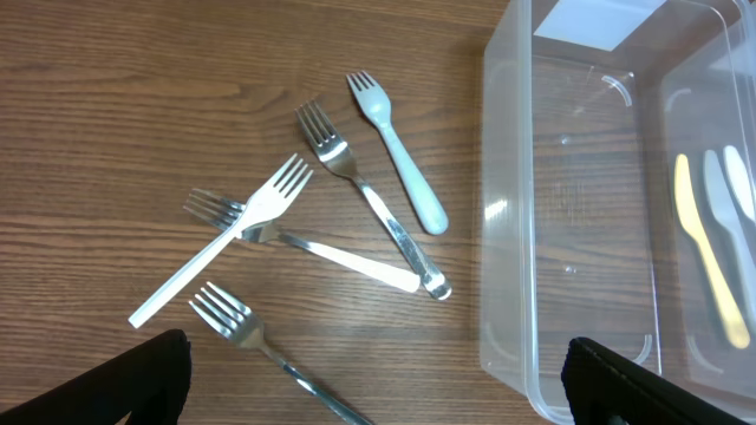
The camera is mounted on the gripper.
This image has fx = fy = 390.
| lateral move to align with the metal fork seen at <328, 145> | Left 4 cm. |
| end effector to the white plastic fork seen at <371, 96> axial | 27 cm. |
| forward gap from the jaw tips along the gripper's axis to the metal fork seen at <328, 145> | 24 cm. |
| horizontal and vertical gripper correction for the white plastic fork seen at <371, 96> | Left 1 cm, then up 2 cm. |
